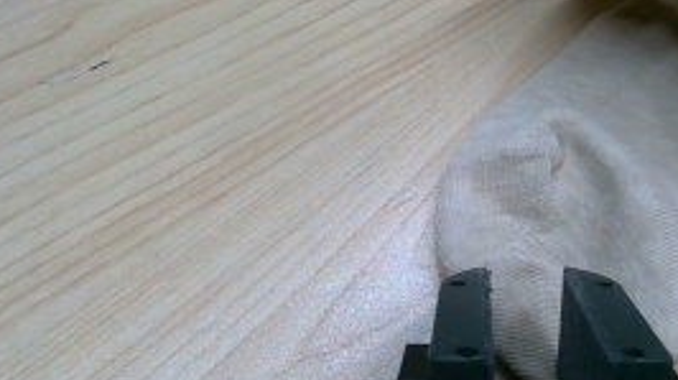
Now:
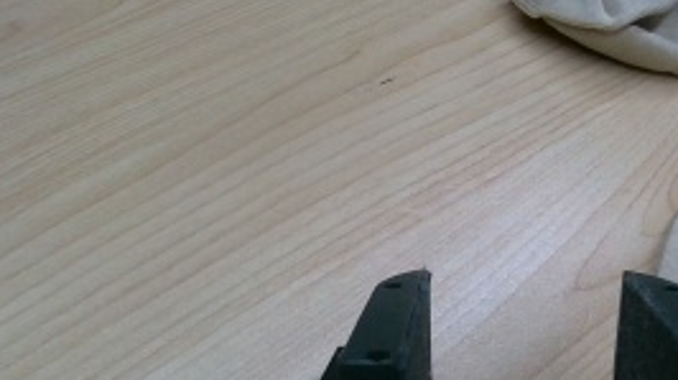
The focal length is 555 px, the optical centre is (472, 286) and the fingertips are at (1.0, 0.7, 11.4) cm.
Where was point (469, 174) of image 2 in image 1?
[185, 193]
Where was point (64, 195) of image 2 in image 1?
out of view
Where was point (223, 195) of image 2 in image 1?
out of view
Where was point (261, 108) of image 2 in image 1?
out of view
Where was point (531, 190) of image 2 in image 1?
[269, 209]
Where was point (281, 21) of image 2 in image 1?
out of view
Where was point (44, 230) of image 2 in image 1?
out of view
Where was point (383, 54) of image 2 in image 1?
[104, 27]
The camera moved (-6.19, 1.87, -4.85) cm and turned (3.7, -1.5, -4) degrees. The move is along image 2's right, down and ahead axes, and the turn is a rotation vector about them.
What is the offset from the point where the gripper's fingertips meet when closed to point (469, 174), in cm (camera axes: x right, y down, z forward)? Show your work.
Match in image 1: (185, 193)
Lens distortion: small
Without the rotation = (185, 193) rotated by (-3.7, 1.5, 4) degrees = (212, 212)
Shift in x = 212 - 469 = -257 px
Pixels from centre = 212 - 472 = -260 px
Depth = (focal length * move right - pixels from centre * move ahead) / shift = (555 * (-6.19) - (-260) * (-4.85)) / (-257) = (-3435.45 - 1261) / (-257) = -4696.45 / (-257) = 18.3 cm
Right of the camera = (x - centre x) * depth / focal length = (469 - 472) * 18.3 / 555 = -0.1 cm
Down from the camera = (y - centre y) * depth / focal length = (174 - 286) * 18.3 / 555 = -3.7 cm
Offset = (right, down, depth) - fingertips = (-0.1, -3.7, 18.3) - (1.0, 0.7, 11.4) = (-1.1, -4.4, 6.9) cm
Between the fingers? no
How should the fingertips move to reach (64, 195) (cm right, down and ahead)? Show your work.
Match in image 1: out of view, so can't triangulate
Estimated depth ≈ 16.9 cm
Right of the camera = (x - centre x) * depth / focal length = (64 - 472) * 16.9 / 555 = -12.4 cm
Down from the camera = (y - centre y) * depth / focal length = (195 - 286) * 16.9 / 555 = -2.8 cm
Offset = (right, down, depth) - fingertips = (-12.4, -2.8, 16.9) - (1.0, 0.7, 11.4) = (-13.4, -3.5, 5.5) cm
Between the fingers? no
